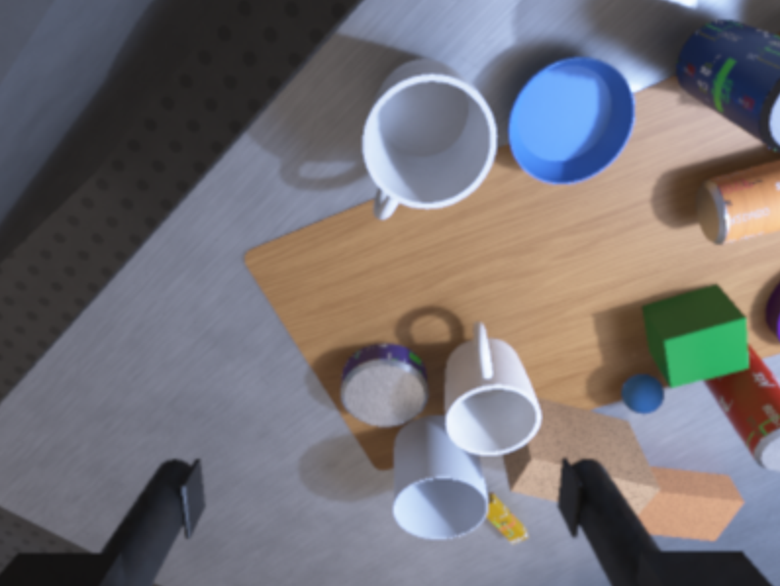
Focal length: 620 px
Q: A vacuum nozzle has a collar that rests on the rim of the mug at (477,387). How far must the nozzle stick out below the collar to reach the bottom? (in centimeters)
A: 7.3
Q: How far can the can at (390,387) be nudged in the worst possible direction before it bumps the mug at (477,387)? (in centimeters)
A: 1.6
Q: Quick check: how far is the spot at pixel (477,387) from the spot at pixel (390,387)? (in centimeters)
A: 9.3
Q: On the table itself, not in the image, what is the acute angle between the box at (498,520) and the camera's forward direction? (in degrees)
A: 35
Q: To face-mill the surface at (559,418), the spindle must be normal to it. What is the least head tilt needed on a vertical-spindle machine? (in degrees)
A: 90
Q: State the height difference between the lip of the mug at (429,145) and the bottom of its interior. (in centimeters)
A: 7.8
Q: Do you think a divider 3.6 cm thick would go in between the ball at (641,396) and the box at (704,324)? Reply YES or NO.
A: NO
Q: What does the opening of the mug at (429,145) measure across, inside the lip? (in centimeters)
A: 8.1
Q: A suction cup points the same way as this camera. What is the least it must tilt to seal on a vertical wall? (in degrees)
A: 59
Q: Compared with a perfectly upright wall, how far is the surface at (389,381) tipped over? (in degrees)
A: 90
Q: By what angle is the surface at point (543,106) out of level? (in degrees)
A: 0
